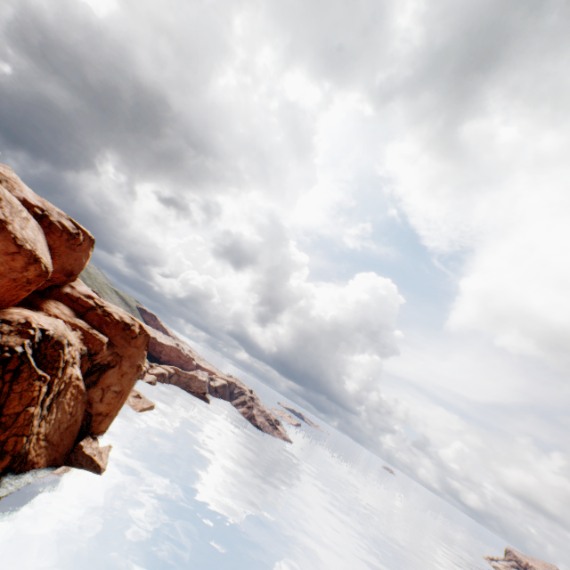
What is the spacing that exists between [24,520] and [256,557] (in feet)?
107

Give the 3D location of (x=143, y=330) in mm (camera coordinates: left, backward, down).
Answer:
(28326, -57188, 9204)

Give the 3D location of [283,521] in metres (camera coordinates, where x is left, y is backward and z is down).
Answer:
(0.28, -60.16, 49.91)

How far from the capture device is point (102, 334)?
48844 mm

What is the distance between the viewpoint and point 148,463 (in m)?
51.1

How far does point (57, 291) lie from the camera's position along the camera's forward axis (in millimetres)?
45906

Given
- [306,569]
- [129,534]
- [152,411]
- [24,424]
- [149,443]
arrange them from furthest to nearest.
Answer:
1. [152,411]
2. [149,443]
3. [306,569]
4. [129,534]
5. [24,424]

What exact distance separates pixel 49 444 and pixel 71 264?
1004 inches

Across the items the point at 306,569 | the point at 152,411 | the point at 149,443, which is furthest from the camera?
the point at 152,411

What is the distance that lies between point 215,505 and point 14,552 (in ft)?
106

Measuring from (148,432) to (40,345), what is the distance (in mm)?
39776

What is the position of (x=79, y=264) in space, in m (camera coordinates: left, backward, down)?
(33.52, -46.53, -3.42)

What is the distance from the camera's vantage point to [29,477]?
3353 centimetres

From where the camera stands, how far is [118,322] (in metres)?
51.7

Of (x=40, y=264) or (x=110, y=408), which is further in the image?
(x=110, y=408)

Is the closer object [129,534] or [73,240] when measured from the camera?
[129,534]

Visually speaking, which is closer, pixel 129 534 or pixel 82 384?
pixel 129 534

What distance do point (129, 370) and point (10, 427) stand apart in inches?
949

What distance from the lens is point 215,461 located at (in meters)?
68.9

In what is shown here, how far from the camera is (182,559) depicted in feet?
116

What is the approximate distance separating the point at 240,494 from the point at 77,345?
46.0m

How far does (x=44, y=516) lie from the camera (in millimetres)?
30188

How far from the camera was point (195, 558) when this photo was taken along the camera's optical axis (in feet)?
120
